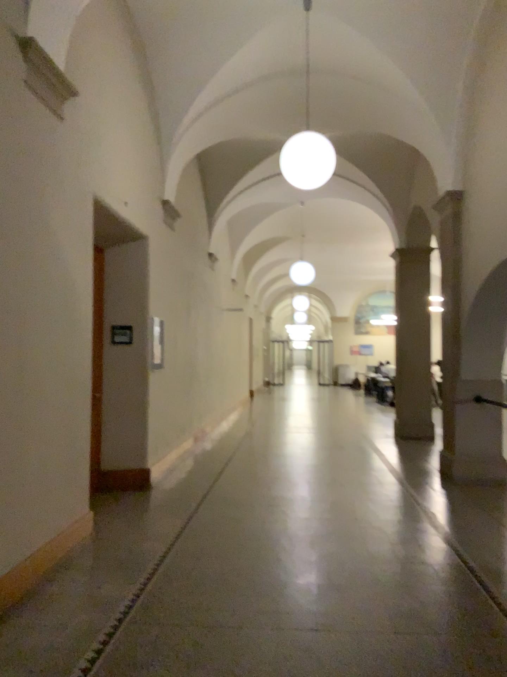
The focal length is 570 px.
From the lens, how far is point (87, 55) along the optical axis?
4.53 meters

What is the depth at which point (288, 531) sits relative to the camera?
14.4 feet

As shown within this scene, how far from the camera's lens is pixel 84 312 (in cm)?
443

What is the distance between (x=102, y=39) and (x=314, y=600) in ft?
15.5

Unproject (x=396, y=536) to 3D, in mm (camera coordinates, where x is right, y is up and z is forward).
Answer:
(1085, -1552, 4281)

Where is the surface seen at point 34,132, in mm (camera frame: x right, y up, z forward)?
(-1345, 1225, 3496)

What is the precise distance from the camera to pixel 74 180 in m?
4.13

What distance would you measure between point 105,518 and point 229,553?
1316mm

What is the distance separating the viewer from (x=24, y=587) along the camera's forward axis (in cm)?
318

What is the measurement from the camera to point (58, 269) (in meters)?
3.87

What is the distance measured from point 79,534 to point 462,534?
9.41 ft

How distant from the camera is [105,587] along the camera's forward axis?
132 inches

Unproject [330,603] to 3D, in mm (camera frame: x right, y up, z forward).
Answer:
(435, -1520, 3174)

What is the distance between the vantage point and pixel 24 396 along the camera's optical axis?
3389 mm

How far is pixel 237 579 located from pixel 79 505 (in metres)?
1.40

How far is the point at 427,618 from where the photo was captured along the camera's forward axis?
2.99 m
